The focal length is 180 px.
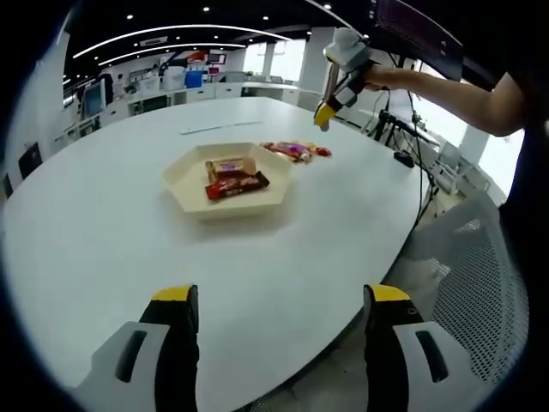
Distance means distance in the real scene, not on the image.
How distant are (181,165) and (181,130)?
0.927 feet

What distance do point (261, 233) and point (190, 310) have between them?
0.467 feet

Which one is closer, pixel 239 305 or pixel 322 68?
pixel 239 305

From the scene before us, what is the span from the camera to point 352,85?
0.239 metres

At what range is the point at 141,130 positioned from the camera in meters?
0.465

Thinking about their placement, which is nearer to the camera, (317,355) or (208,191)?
(317,355)

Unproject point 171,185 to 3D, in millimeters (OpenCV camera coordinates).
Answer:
(-162, -35, 238)

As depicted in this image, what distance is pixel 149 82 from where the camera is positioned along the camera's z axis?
1.341 meters

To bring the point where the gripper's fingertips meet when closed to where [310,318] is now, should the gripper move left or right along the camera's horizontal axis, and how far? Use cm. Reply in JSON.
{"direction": "right", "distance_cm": 3.2}

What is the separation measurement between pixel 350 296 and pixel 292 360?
3.53 inches

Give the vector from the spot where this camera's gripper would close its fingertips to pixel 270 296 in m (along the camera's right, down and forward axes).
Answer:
(-0.006, 0.032, 0.036)

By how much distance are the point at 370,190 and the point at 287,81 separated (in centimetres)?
474.1

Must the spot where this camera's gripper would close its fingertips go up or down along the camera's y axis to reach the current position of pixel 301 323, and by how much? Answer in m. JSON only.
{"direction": "down", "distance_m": 0.053}

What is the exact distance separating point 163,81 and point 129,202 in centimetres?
246.0

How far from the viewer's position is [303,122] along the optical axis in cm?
65.9

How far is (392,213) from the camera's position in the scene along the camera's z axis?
0.292 meters

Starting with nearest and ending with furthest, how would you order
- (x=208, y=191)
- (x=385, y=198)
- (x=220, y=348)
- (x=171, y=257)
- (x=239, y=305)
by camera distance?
1. (x=220, y=348)
2. (x=239, y=305)
3. (x=171, y=257)
4. (x=208, y=191)
5. (x=385, y=198)

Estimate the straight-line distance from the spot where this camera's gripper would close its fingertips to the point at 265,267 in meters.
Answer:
0.062

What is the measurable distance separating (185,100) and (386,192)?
8.061 feet

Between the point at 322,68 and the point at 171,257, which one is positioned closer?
the point at 171,257

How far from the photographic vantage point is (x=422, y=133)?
599mm

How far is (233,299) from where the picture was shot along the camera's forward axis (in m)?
0.152

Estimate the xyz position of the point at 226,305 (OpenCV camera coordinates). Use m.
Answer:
(-0.049, 0.088, 0.147)

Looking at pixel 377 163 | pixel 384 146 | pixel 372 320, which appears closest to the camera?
pixel 372 320

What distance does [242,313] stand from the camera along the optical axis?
0.470ft

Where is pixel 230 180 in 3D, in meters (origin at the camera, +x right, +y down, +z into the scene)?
(-0.071, -0.042, 0.255)

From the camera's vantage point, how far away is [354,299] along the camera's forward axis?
166 mm
